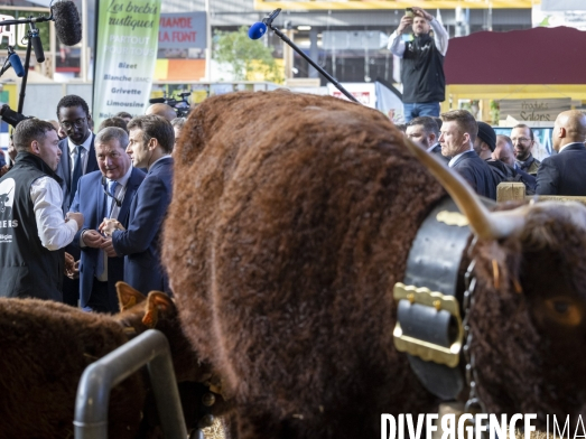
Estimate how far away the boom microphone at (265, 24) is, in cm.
545.3
